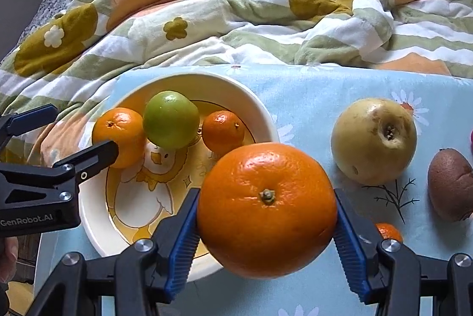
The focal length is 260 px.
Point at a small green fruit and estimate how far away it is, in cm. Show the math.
Position in the image: (171, 123)
Edges: (171, 91), (171, 149)
Size in pixels = 149 − 91 = 58 px
True size ≈ 5.1 cm
Distance = focal length × true size / size in pixels = 260 × 5.1 / 58 = 22.9 cm
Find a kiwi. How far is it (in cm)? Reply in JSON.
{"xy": [451, 179], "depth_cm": 17.0}
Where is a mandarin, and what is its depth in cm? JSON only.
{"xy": [267, 207], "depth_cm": 8.8}
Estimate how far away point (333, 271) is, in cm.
17.9
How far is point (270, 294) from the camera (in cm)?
17.6
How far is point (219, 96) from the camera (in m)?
0.254
